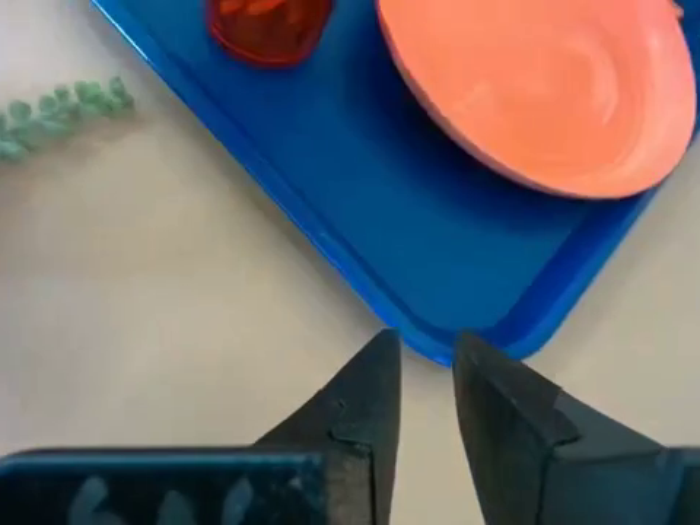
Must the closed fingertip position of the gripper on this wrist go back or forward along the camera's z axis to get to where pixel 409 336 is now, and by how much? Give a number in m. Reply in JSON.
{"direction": "forward", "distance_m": 0.123}

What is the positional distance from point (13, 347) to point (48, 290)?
27 mm

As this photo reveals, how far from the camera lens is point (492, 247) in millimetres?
302

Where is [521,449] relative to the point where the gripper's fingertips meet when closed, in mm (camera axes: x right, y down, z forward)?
(5, 6, -45)

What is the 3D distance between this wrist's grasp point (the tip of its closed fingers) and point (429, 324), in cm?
16.6

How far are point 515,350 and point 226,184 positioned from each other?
18.1cm

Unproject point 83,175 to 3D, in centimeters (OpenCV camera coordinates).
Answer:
(-13.1, -4.3, 24.2)

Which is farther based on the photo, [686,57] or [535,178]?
[686,57]

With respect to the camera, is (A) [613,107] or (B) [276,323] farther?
(A) [613,107]

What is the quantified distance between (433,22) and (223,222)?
7.02 inches

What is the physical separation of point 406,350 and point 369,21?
21.5 cm

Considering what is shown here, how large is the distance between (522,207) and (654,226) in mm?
161

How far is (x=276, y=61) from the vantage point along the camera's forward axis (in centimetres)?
27.8

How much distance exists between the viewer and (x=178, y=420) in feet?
0.727

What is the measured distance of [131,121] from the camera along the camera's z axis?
0.260 metres

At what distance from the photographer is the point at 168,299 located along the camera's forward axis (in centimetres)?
23.9

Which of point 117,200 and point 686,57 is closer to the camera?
point 117,200

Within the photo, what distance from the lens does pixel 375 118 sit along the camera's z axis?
299 mm

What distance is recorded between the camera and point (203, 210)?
0.259 metres

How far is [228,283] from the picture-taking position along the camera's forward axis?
0.253 m

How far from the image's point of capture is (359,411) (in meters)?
0.066

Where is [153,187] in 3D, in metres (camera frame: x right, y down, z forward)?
(-0.101, -0.039, 0.253)

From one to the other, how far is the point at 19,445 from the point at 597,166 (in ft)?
1.105

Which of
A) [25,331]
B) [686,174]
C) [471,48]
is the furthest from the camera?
[686,174]

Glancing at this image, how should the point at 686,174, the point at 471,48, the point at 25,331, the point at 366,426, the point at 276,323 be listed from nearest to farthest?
the point at 366,426
the point at 25,331
the point at 276,323
the point at 471,48
the point at 686,174

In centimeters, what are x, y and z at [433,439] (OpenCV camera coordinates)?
(4.7, 9.9, 26.0)

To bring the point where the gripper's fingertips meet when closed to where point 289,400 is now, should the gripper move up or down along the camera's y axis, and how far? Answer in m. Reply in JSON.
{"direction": "down", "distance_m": 0.049}
